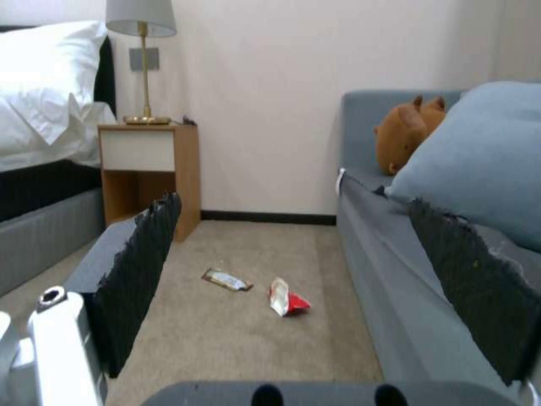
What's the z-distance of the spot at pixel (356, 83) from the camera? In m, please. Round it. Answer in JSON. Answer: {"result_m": 1.5}
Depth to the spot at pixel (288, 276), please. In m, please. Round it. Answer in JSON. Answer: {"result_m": 1.1}
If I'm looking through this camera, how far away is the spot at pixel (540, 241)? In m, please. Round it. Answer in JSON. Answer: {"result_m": 0.5}
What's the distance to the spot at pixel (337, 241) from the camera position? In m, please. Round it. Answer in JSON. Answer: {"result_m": 1.4}
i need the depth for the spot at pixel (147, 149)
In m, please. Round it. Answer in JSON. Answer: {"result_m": 1.3}
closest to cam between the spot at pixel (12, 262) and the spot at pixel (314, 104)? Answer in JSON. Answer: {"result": "spot at pixel (12, 262)"}
